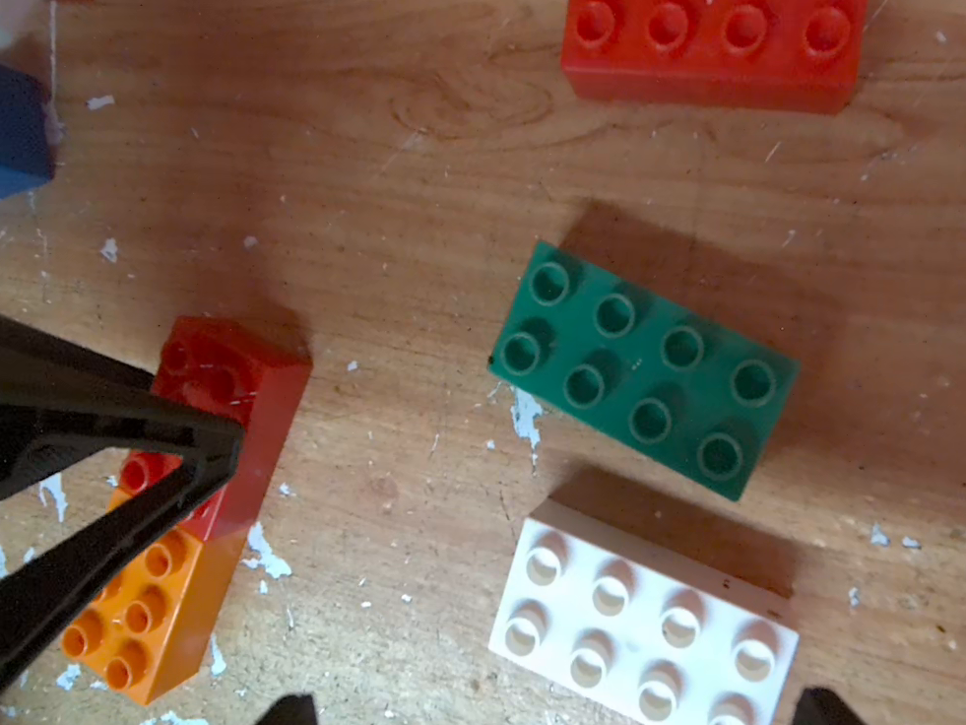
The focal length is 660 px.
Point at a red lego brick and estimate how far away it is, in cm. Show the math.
Pixel: (719, 15)
Edges: (568, 1), (864, 18)
Size in the image = sqrt((864 - 568)**2 + (18 - 1)**2) = 296 px
True size ~ 6.4 cm
Distance from the camera = focal length * true size / size in the image = 660 * 6.4 / 296 = 14.3 cm
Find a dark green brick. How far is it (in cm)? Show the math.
Pixel: (647, 372)
Edges: (511, 310), (770, 433)
Size in the image = sqrt((770 - 511)**2 + (433 - 310)**2) = 287 px
True size ~ 6.3 cm
Distance from the camera = focal length * true size / size in the image = 660 * 6.3 / 287 = 14.5 cm
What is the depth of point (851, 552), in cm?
15.6
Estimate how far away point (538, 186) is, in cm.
17.6
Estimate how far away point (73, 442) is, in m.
0.132
